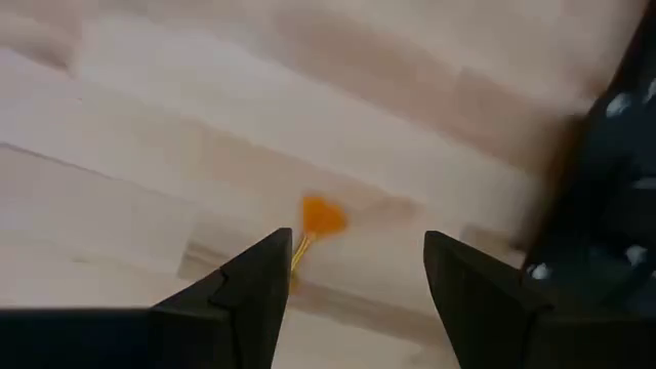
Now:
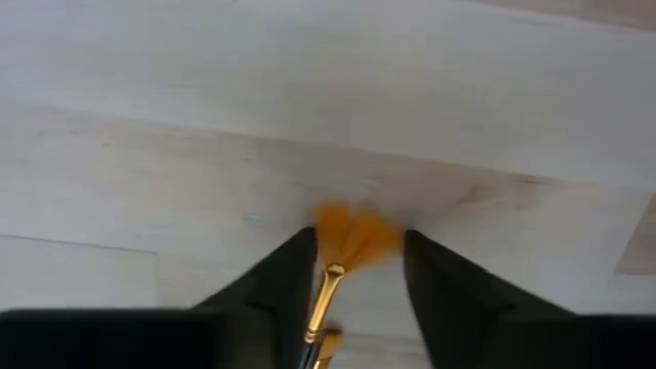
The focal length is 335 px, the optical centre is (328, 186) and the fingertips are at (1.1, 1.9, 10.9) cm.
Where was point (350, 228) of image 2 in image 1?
[324, 212]
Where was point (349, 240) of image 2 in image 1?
[322, 219]
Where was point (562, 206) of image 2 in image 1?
[425, 220]
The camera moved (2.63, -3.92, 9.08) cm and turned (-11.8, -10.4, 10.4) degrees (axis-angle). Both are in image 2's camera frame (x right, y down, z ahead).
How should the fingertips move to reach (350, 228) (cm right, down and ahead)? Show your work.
In image 1: (324, 212)
Lens distortion: small
Without the rotation = (324, 212) rotated by (11.8, 10.4, -10.4) degrees = (384, 137)
Shift in y = 137 - 228 = -91 px
Pixels from centre = 137 - 186 = -49 px
Depth = (focal length × move down - pixels from centre × move ahead) / shift = (335 × (-3.92) - (-49) × 9.08) / (-91) = (-1313.2 - (-444.92)) / (-91) = -868.28 / (-91) = 9.5 cm
Right of the camera = (x - centre x) × depth / focal length = (350 - 328) × 9.5 / 335 = 0.6 cm
Down from the camera = (y - centre y) × depth / focal length = (228 - 186) × 9.5 / 335 = 1.2 cm
From the fingertips = (right, down, depth) - fingertips = (0.6, 1.2, 9.5) - (1.1, 1.9, 10.9) = (-0.5, -0.7, -1.4) cm
Between the fingers? maybe
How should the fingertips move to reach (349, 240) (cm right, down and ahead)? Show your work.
In image 1: (322, 219)
Lens distortion: small
Without the rotation = (322, 219) rotated by (11.8, 10.4, -10.4) degrees = (383, 145)
Shift in y = 145 - 240 = -95 px
Pixels from centre = 145 - 186 = -41 px
Depth = (focal length × move down - pixels from centre × move ahead) / shift = (335 × (-3.92) - (-41) × 9.08) / (-95) = (-1313.2 - (-372.28)) / (-95) = -940.92 / (-95) = 9.9 cm
Right of the camera = (x - centre x) × depth / focal length = (349 - 328) × 9.9 / 335 = 0.6 cm
Down from the camera = (y - centre y) × depth / focal length = (240 - 186) × 9.9 / 335 = 1.6 cm
From the fingertips = (right, down, depth) - fingertips = (0.6, 1.6, 9.9) - (1.1, 1.9, 10.9) = (-0.5, -0.3, -1.0) cm
Between the fingers? yes
